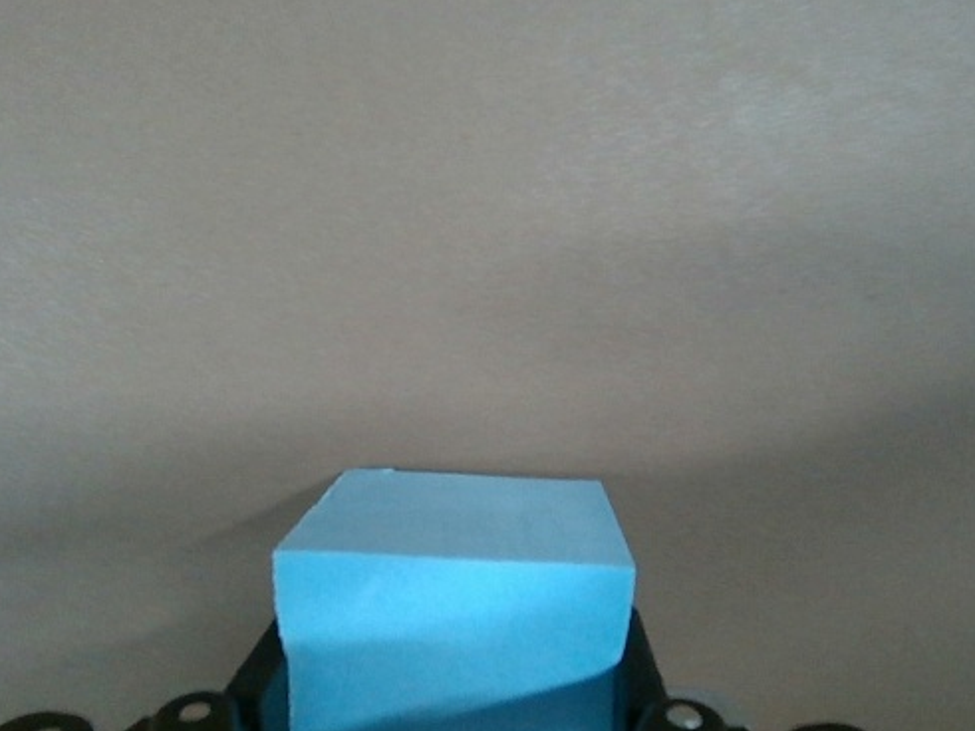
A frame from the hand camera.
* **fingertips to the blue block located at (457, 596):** 42 mm.
